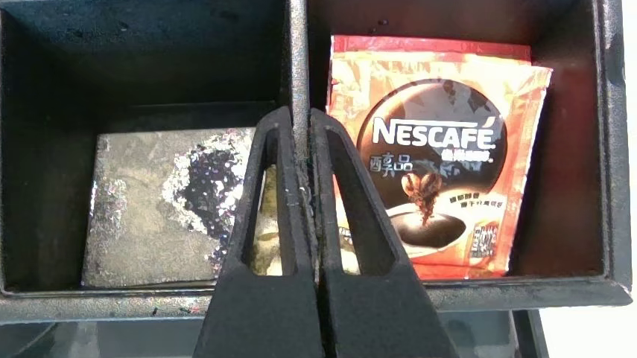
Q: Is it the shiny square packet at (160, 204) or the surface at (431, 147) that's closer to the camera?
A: The surface at (431, 147).
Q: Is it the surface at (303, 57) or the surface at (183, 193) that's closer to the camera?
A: The surface at (303, 57).
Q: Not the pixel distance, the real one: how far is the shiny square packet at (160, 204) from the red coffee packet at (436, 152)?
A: 11.7 cm.
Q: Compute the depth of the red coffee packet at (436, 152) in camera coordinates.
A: 17.2 cm.
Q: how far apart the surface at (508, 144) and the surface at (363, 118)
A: 4.9 cm.
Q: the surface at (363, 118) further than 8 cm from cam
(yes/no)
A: Yes.
